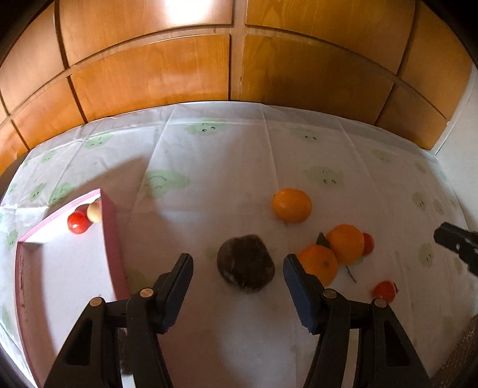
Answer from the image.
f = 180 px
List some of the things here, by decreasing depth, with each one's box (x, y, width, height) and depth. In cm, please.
red cherry tomato: [362, 233, 13, 24], 15.3 cm
beige round ball: [87, 201, 15, 22], 14.9 cm
dark brown round object: [217, 235, 58, 57], 12.9 cm

